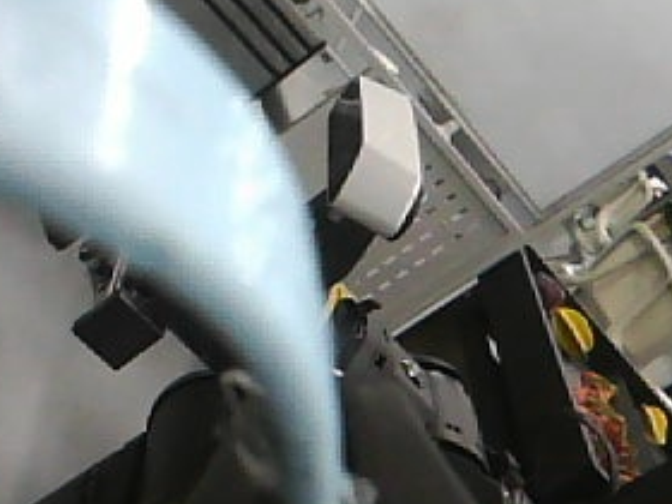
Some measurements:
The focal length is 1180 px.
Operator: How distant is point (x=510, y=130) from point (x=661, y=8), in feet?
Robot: 1.1
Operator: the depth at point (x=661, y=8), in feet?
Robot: 6.8
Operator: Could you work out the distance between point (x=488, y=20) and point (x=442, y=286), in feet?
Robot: 1.8
